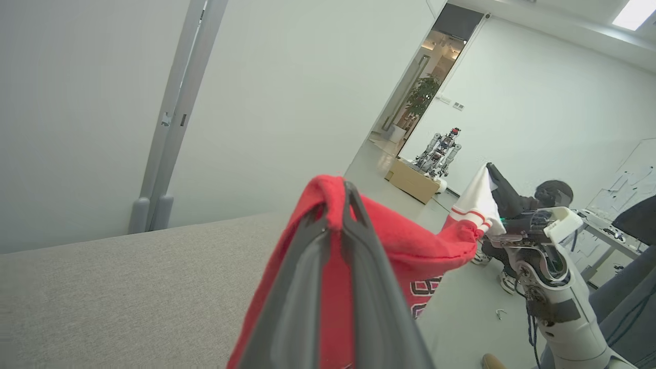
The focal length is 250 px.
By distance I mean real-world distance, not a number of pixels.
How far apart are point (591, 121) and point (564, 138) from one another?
38.7cm

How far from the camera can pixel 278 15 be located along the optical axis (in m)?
0.688

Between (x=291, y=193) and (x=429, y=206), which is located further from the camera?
(x=429, y=206)

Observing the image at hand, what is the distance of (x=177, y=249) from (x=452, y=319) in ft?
4.779

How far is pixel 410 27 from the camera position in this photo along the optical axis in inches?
45.20

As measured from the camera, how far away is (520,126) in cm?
388.8

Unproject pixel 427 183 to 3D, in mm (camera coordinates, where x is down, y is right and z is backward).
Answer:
(85, 1223, -3077)

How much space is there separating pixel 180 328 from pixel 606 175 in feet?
16.650

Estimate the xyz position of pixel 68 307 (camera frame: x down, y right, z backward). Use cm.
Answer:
(16.6, -32.8, -29.7)

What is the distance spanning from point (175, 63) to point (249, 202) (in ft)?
1.958

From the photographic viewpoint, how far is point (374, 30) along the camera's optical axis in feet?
3.273

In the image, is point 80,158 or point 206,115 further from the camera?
point 206,115

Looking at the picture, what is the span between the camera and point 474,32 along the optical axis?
403.1 centimetres

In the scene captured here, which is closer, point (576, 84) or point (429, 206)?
point (429, 206)

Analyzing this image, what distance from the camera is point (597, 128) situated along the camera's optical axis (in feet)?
11.069

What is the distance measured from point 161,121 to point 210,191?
1.022 ft

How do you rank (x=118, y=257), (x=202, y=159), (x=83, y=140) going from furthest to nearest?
(x=202, y=159)
(x=83, y=140)
(x=118, y=257)

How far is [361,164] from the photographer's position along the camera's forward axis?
3.360 m

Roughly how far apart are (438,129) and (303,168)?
3835 mm

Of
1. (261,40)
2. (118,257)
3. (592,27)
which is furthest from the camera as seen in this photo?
(592,27)

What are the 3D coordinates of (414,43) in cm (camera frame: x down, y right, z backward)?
(-66.4, 43.4, -124.4)

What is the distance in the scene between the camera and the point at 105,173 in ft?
1.952

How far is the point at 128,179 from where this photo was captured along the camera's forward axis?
25.32 inches
